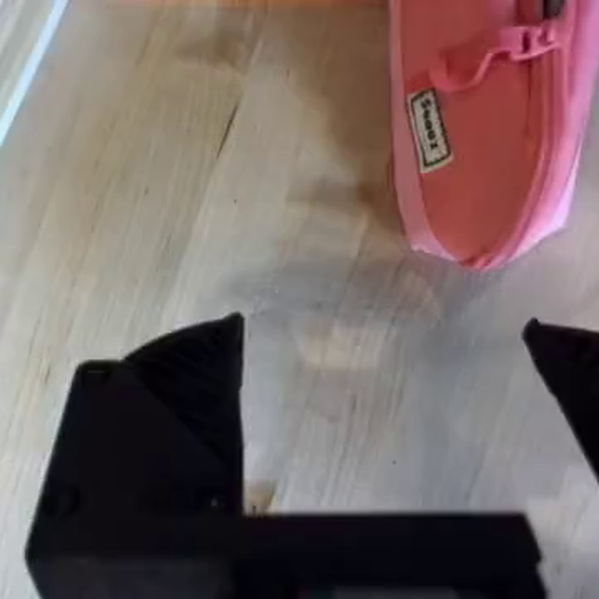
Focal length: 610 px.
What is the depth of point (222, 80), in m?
0.35
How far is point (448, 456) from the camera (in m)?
0.30
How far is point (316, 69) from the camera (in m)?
0.34
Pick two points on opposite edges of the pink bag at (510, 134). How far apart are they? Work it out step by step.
Physical size ≈ 8.2 cm
Edge pixels: (393, 134), (581, 134)
Apparent size = 581 - 393 = 188 px
